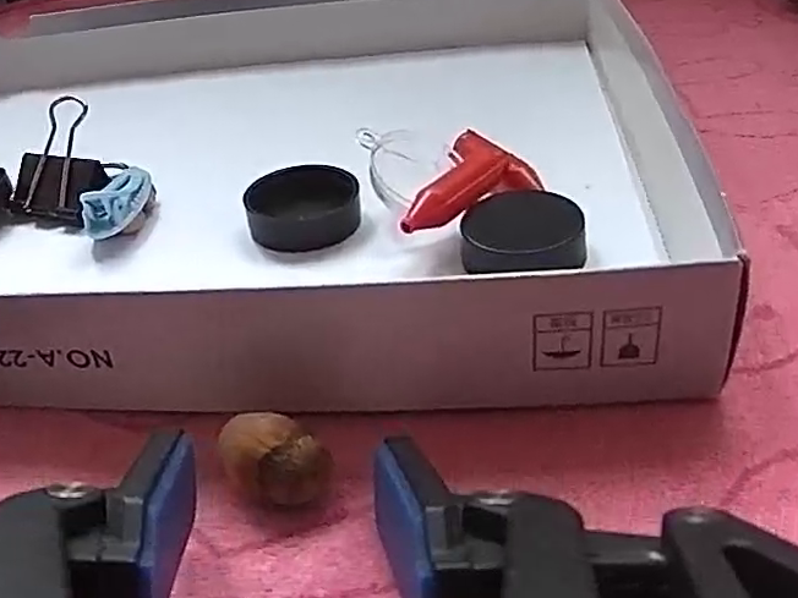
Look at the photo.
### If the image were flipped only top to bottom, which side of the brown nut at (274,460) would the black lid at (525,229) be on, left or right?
right

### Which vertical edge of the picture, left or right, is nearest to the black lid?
right

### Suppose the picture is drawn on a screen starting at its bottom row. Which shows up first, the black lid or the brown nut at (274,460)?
the brown nut

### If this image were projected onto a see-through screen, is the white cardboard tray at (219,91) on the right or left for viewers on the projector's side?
left

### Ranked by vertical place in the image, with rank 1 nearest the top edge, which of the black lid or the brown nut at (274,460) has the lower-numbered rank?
the black lid

